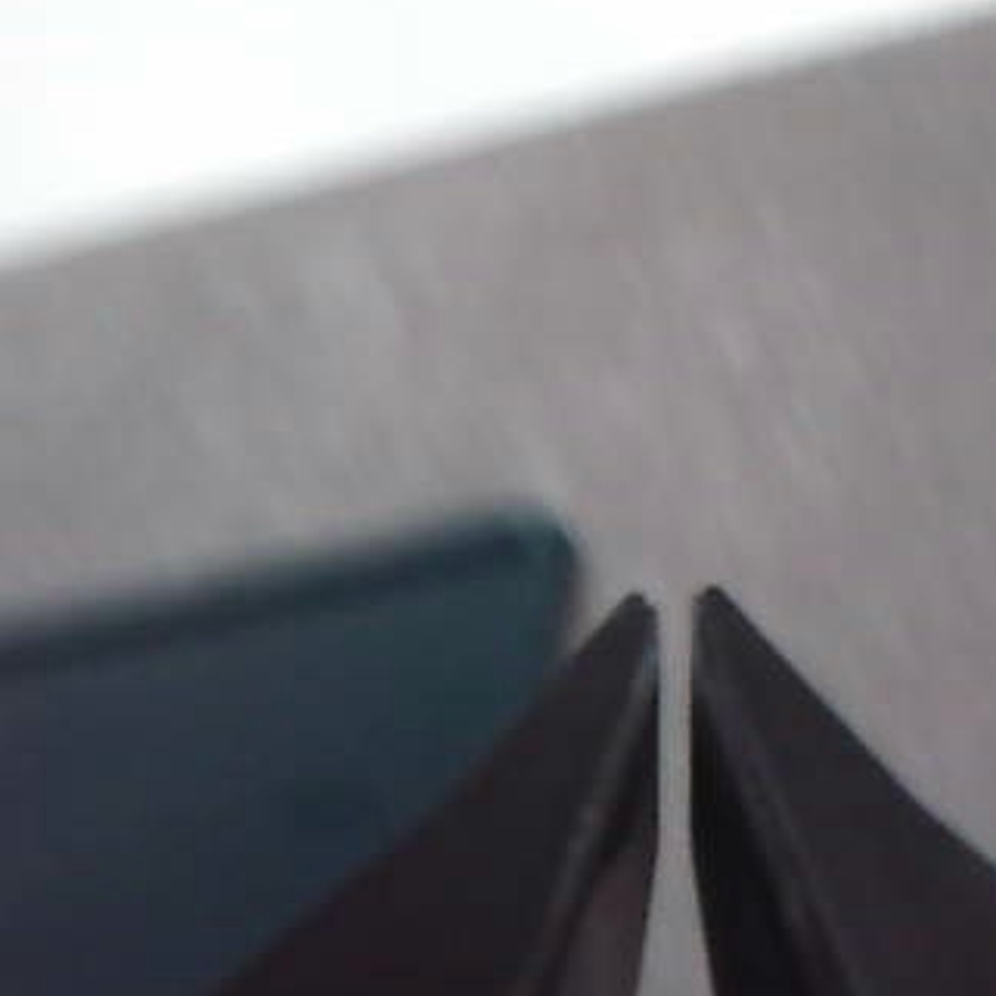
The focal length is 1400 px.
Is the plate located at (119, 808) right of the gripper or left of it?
left
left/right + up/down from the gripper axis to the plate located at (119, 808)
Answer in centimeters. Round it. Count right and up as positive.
(-14, -18)
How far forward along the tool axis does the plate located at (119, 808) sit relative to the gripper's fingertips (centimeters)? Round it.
19
